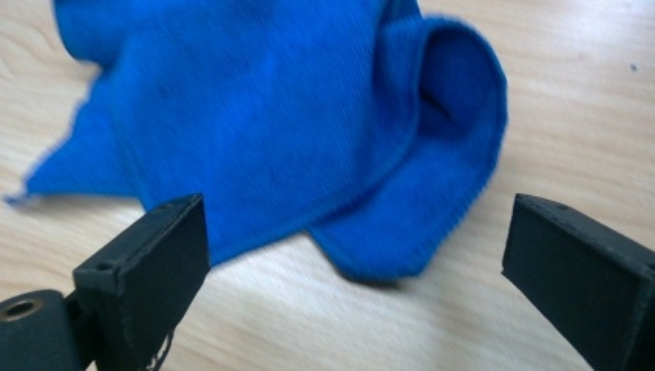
The surface at column 368, row 183 sits 137 mm from the camera.
The distance of the surface at column 550, row 144 from the surface at column 249, row 95 is about 138 mm.
Relative to the camera, the surface at column 173, row 133 sits at a depth of 140 mm.
Comparing how far the surface at column 428, row 186 and the surface at column 529, row 104 are from the camera, the farther is the surface at column 529, row 104.
From the lens, the surface at column 335, row 27 is about 133 mm away.
